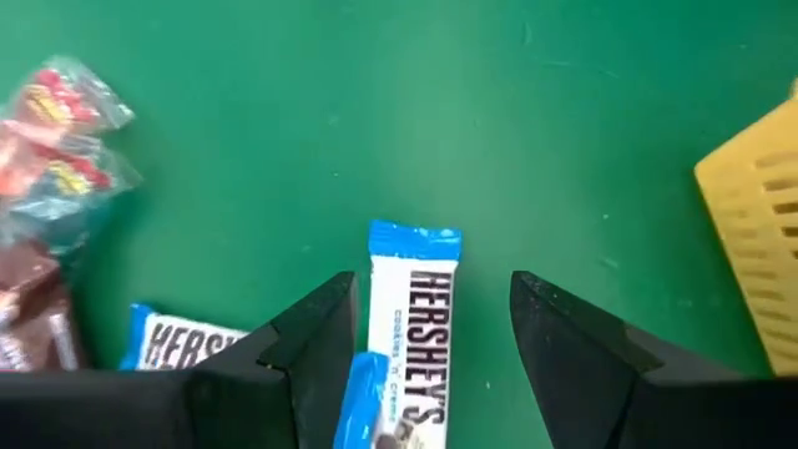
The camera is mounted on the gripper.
Operator: wrist view, how much up or down to line the jaws with the blue-and-white bar seen at x=412, y=327?
Robot: down by 1.0 inches
Operator: Range to the blue-and-white bar seen at x=412, y=327?
Robot: 5.5 inches
Operator: lateral delta fingertips to the blue-and-white bar seen at x=412, y=327
Robot: left by 0.2 inches
